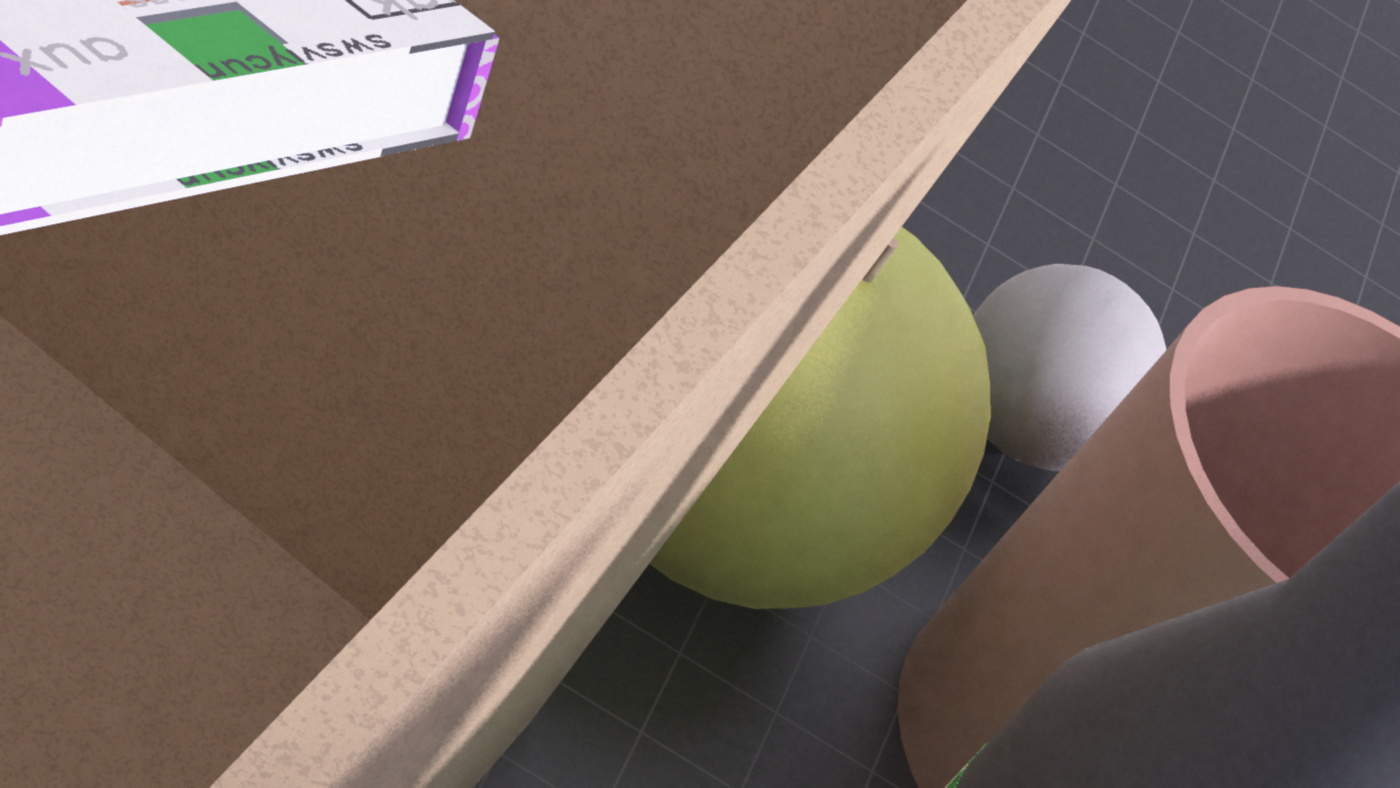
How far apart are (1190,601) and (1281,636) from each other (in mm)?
139

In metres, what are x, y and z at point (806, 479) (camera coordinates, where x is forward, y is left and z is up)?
(0.591, -0.019, -0.015)

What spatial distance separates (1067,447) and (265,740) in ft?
1.28

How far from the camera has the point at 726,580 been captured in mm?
609

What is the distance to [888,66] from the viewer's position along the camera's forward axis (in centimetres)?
47.9

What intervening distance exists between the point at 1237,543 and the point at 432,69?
0.23 meters

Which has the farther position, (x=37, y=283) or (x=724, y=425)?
(x=37, y=283)

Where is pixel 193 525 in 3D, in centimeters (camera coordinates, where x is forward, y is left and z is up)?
(59.5, 9.0, -2.3)

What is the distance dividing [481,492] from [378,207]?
2.16 inches

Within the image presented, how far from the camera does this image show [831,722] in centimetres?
63.6

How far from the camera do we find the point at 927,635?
0.65m

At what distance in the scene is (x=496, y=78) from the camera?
1.695 feet

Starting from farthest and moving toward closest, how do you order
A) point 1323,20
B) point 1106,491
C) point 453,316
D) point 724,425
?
1. point 1323,20
2. point 1106,491
3. point 453,316
4. point 724,425

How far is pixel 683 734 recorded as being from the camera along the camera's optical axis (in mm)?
618

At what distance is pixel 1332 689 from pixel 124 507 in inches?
9.69

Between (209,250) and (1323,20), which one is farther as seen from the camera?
(1323,20)

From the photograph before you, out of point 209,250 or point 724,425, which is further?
point 209,250

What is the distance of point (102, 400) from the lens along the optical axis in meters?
0.60

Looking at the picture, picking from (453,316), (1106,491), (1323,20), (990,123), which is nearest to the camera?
(453,316)

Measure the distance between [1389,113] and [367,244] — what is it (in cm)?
36.7

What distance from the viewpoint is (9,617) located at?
1.859 ft

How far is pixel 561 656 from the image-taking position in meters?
0.53

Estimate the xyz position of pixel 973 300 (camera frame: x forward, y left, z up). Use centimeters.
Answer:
(72.5, -5.9, 2.0)
